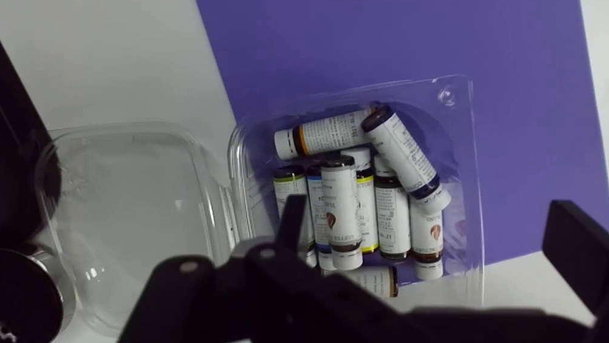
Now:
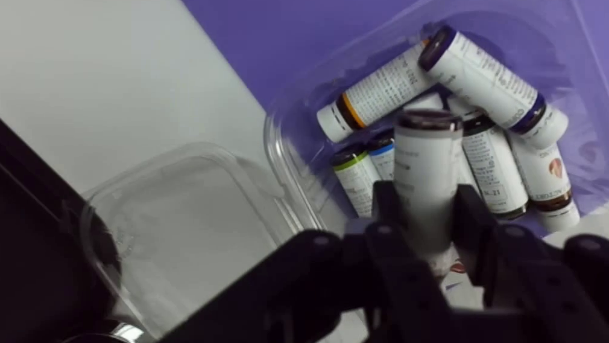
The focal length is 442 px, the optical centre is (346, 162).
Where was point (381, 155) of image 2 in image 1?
[316, 181]
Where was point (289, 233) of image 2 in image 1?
[219, 219]
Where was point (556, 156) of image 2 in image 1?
[438, 223]
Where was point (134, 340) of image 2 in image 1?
[47, 268]
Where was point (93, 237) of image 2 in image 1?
[46, 169]
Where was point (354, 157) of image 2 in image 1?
[293, 176]
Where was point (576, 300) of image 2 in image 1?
on the gripper
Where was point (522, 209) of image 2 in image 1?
[403, 254]
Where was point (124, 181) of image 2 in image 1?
[94, 132]
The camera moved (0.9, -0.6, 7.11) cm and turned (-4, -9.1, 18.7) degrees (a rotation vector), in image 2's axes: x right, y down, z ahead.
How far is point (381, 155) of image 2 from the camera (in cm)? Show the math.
Same point in image 1: (316, 181)
Lens distortion: small
Corrected for the turn = (316, 181) rotated by (4, 9.1, -18.7) degrees = (388, 148)
Parallax in x = 388 - 381 = 7 px, too small to triangulate
Depth by eye: about 25.0 cm
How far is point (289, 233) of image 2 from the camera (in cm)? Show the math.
Same point in image 1: (219, 219)
Lens distortion: small
Corrected for the turn = (219, 219) rotated by (4, 9.1, -18.7) degrees = (311, 212)
Parallax in x = 311 - 289 = 22 px
Pixels from centre = 311 - 346 = -35 px
Depth = (focal length * move right - pixels from centre * move ahead) / parallax = (442 * 0.9 - (-35) * 7.11) / 22 = (397.8 - (-248.85)) / 22 = 646.65 / 22 = 29.4 cm
